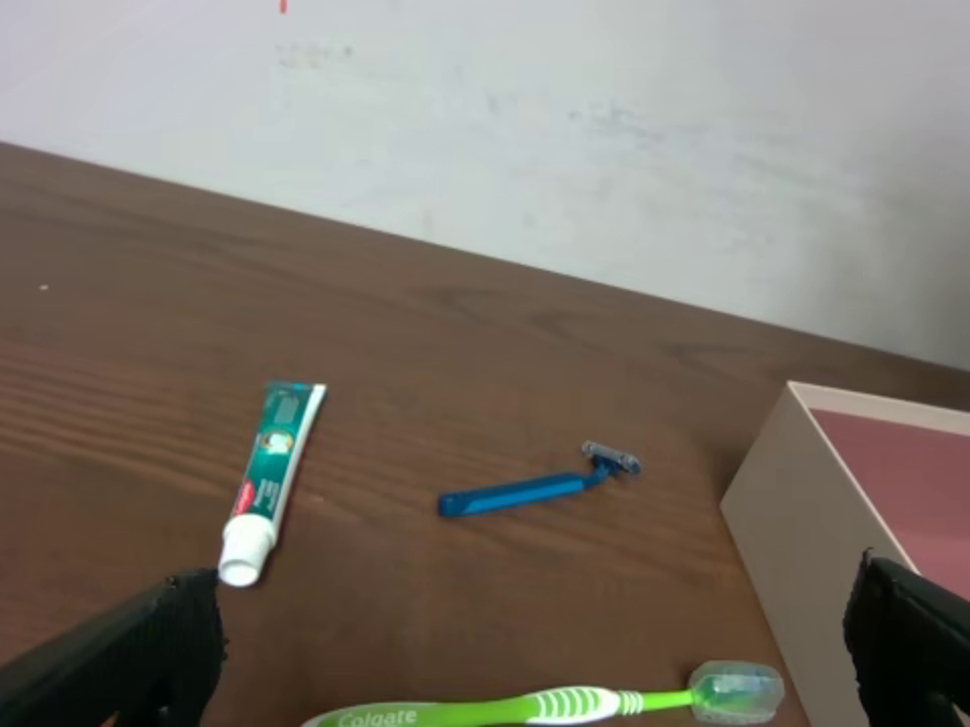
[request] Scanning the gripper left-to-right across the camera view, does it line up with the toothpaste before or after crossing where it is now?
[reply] Before
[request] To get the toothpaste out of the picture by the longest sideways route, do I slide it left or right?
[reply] Right
